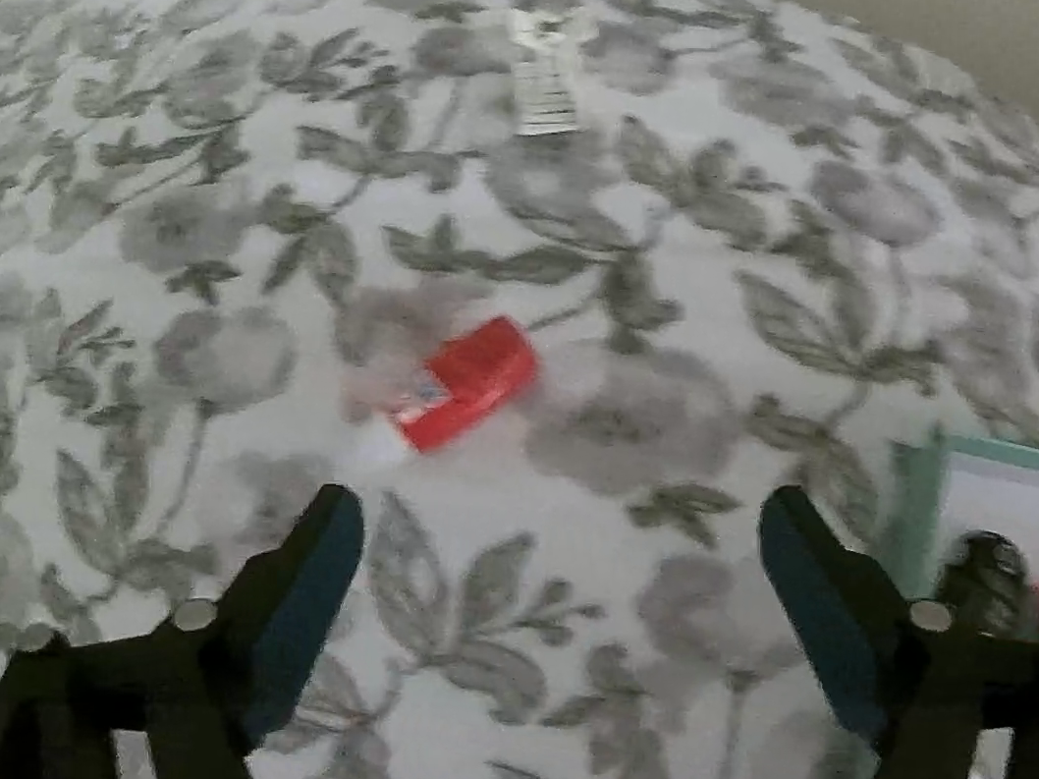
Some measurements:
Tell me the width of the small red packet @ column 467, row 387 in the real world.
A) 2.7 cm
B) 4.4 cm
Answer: A) 2.7 cm
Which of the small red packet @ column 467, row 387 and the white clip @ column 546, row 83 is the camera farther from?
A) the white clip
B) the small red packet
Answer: A) the white clip
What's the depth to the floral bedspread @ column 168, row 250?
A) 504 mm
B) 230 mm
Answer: B) 230 mm
